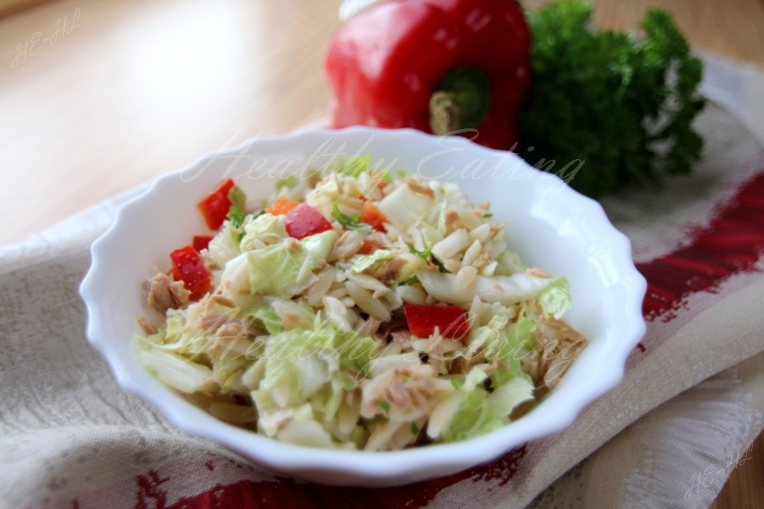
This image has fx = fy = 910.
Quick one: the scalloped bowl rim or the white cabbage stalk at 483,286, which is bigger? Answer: The scalloped bowl rim
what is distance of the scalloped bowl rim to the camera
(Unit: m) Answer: 0.232 m
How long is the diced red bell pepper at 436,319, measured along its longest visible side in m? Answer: 0.020 m
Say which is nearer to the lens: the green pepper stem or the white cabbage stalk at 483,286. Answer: The white cabbage stalk
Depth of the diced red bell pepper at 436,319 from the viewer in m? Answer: 0.278 m
